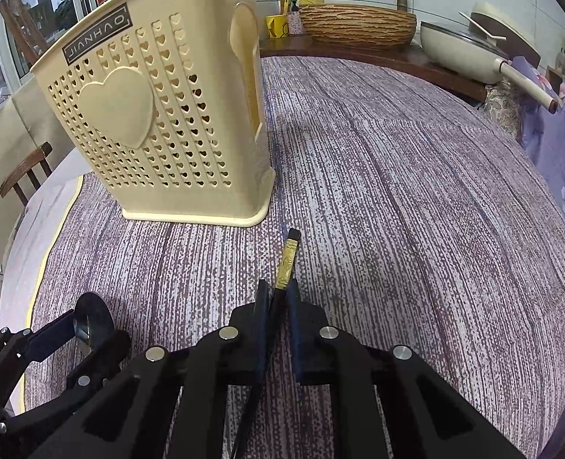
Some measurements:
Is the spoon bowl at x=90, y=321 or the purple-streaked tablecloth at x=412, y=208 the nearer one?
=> The spoon bowl.
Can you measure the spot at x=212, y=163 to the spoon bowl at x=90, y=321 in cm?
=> 12.1 cm.
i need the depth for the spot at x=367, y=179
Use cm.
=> 17.5 cm.
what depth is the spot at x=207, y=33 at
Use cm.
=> 6.3 cm.
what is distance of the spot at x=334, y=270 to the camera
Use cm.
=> 13.3 cm.
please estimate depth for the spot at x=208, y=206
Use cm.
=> 15.1 cm.
